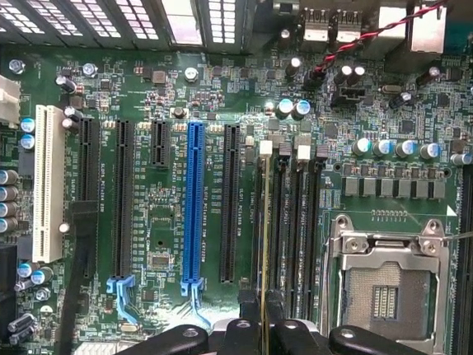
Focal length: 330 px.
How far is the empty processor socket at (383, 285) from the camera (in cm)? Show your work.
True size ≈ 7.3 cm
Endpoints: (328, 282), (447, 289)
Apparent size = √((447 - 328)² + (289 - 282)²) = 119 px
Distance from the camera = focal length · true size / apparent size = 330 · 7.3 / 119 = 20.2 cm
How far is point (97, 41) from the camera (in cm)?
18.0
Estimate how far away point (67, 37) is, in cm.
17.6
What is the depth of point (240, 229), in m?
0.191
